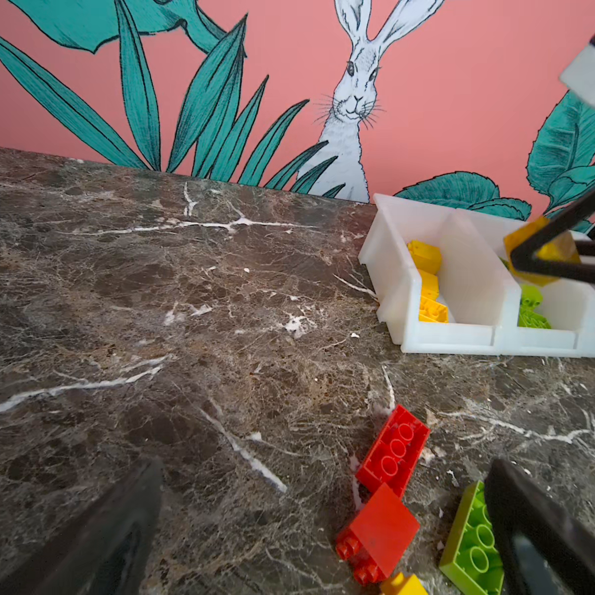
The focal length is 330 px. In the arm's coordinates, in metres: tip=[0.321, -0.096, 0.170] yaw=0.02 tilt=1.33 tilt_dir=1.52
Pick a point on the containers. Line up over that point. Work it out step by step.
Containers: pixel (450, 337)
Going straight down, the gripper lands at: (245, 588)
Error right in the image ≈ 0.168 m
Error up in the image ≈ 0.180 m
Image right, in the arm's axes = (cos(yaw), sin(yaw)) = (cos(0.02), sin(0.02)) = (1.000, 0.020)
Image up, in the arm's axes = (-sin(yaw), cos(yaw)) = (-0.020, 1.000)
Move = error right · image right + error up · image up = 0.168 · (1.000, 0.020) + 0.180 · (-0.020, 1.000) = (0.164, 0.183) m
New position = tip + move = (0.321, -0.096) + (0.164, 0.183) = (0.485, 0.087) m
Distance to move = √(0.164² + 0.183²) = 0.246 m
Already lined up (within 0.02 m)? 0.246 ≥ 0.02, so no
